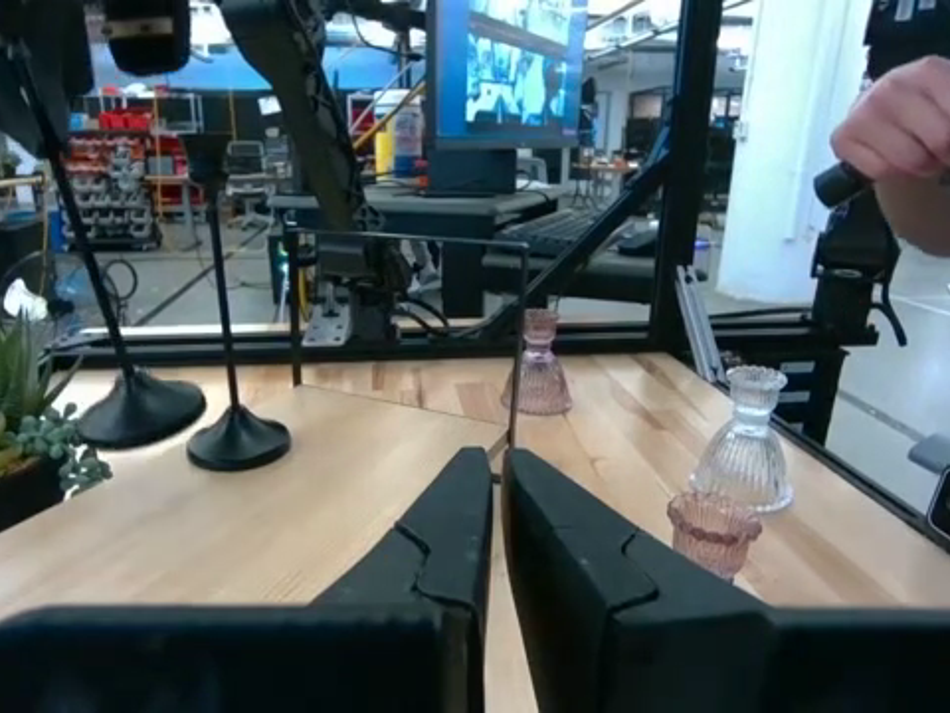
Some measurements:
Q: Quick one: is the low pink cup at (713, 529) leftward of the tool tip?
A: No.
